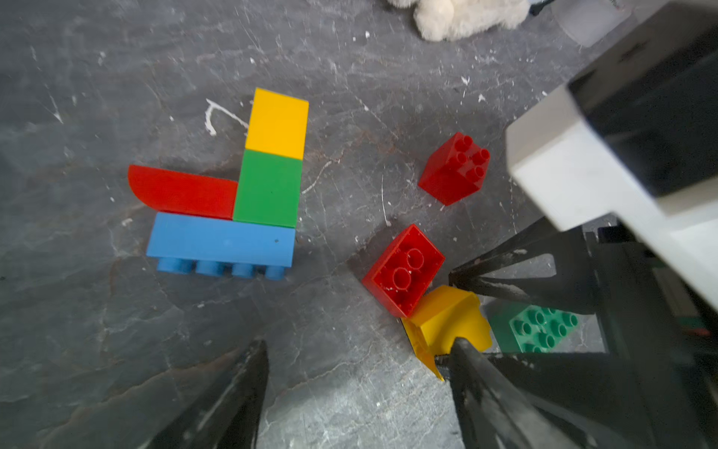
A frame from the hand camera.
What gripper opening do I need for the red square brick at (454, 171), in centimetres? 4.4 cm
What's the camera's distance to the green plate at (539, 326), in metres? 0.186 m.
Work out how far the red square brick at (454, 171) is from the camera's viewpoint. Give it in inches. About 7.0 in.
